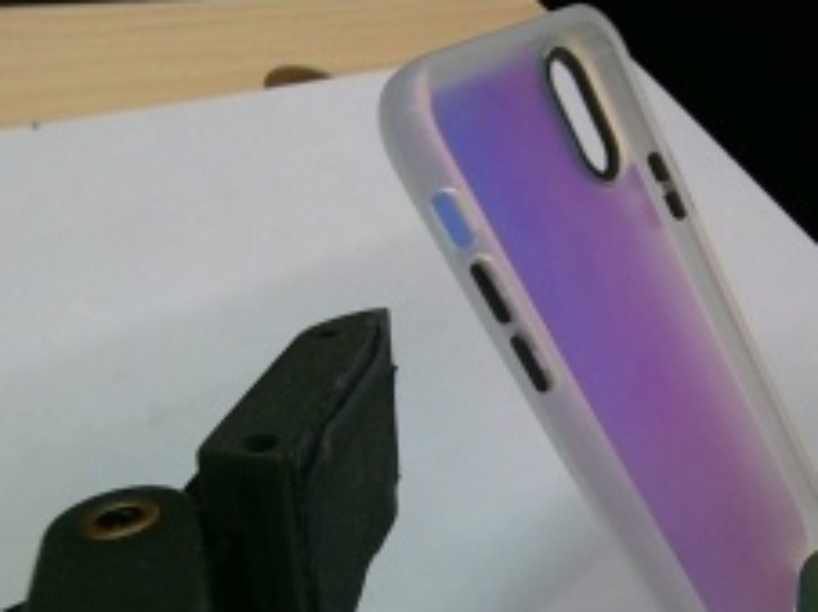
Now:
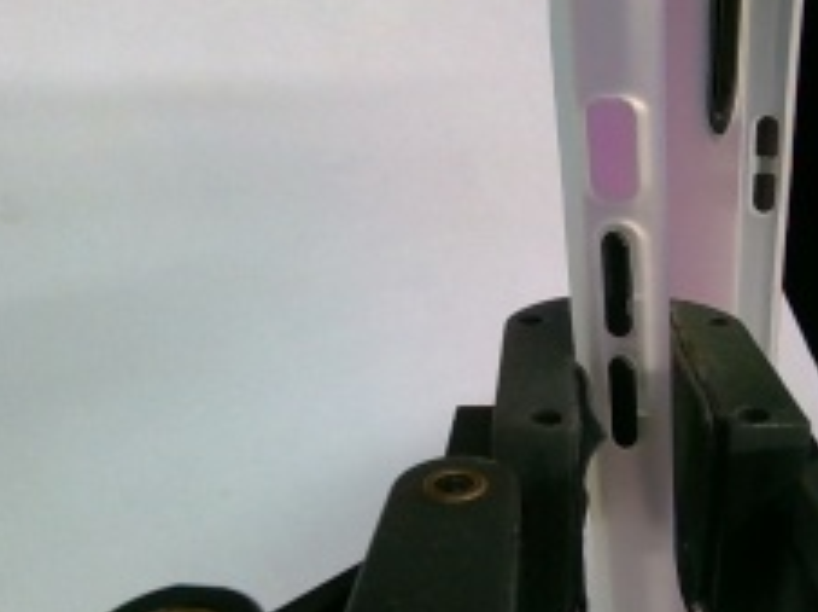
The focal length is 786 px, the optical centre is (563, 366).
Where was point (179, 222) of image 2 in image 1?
hidden
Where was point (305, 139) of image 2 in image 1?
[369, 290]
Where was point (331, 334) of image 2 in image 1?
[432, 441]
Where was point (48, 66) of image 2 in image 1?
[161, 302]
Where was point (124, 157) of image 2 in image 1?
[231, 350]
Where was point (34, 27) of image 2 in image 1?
[144, 277]
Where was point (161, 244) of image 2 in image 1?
hidden
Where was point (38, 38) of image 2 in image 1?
[149, 284]
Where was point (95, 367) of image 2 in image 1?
hidden
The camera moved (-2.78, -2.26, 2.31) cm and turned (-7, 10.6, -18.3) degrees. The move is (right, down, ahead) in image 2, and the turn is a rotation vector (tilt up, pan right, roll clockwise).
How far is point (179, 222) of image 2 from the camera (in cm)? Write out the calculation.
Match in image 1: hidden, so can't triangulate
Estimated depth ≈ 24.7 cm
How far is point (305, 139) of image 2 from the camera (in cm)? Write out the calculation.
Match in image 1: (369, 290)
Lens distortion: small
Corrected for the turn = (369, 290) rotated by (7, -10.6, 18.3) degrees = (255, 97)
Shift in x = 255 - 305 = -50 px
Pixels from centre = 255 - 563 = -308 px
Depth = (focal length · move right - pixels from centre · move ahead) / shift = (786 · (-2.78) - (-308) · 2.31) / (-50) = (-2185.08 - (-711.48)) / (-50) = -1473.6 / (-50) = 29.5 cm
